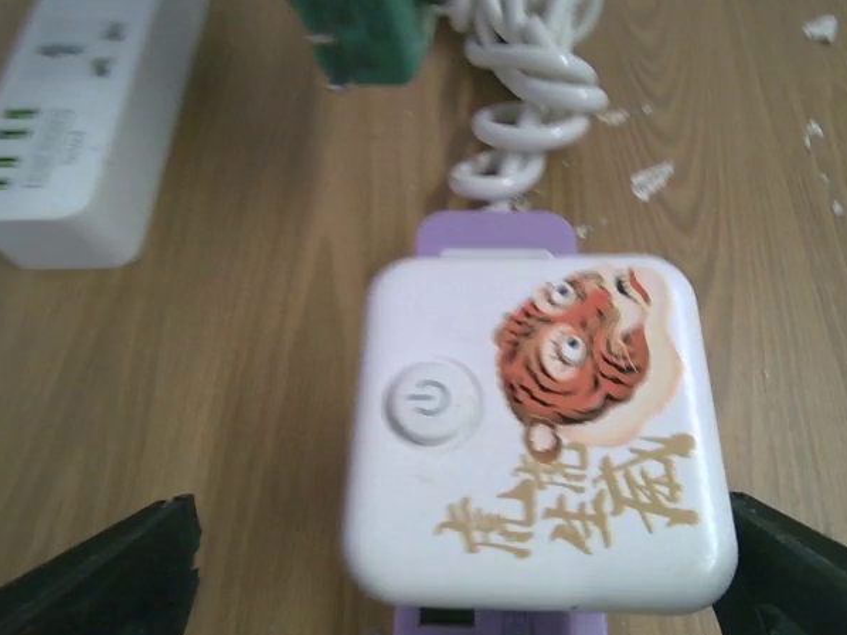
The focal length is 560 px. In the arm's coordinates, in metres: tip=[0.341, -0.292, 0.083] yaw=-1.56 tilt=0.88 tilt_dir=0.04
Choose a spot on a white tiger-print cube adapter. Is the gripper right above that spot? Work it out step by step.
White tiger-print cube adapter: at (543, 427)
Spot straight below the gripper: (451, 532)
Error right in the picture: about 0.014 m
Error up in the picture: about 0.013 m
Picture right, in the arm's axes = (cos(yaw), sin(yaw)) = (cos(-1.56), sin(-1.56)) = (0.011, -1.000)
Picture up, in the arm's axes = (-sin(yaw), cos(yaw)) = (1.000, 0.011)
Move = error right * picture right + error up * picture up = 0.014 * (0.011, -1.000) + 0.013 * (1.000, 0.011) = (0.013, -0.014) m
Goal = tip + move = (0.341, -0.292) + (0.013, -0.014) = (0.354, -0.306) m
Length of the move = sqrt(0.013^2 + (-0.014)^2) = 0.019 m
Lined up (within 0.02 m)? 0.019 < 0.02, so yes
